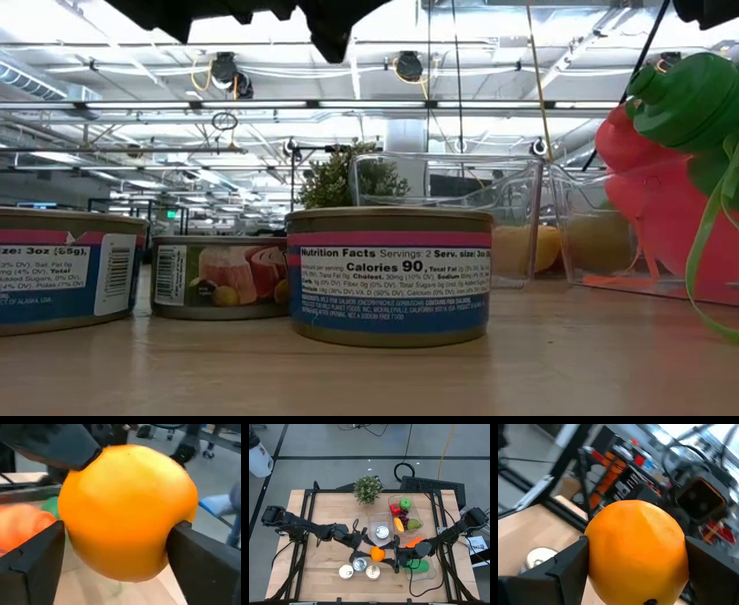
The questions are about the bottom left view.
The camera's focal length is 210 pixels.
- the orange near column 127, row 512 lateral offset from the jaws: 4 mm right.
- sensor-to-orange near column 127, row 512 distance: 92 mm.
- Up/down to aim the fingers at the orange near column 127, row 512 (camera frame): Up.
